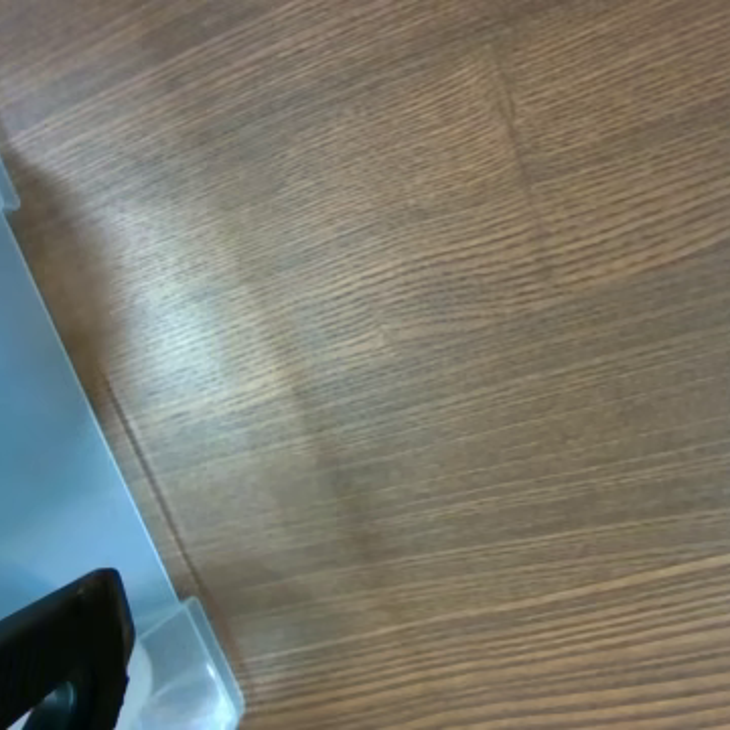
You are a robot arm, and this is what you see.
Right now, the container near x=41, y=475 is 30.3 centimetres from the gripper tips.
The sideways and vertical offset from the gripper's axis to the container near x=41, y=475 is 20.6 centimetres left and 11.1 centimetres down.
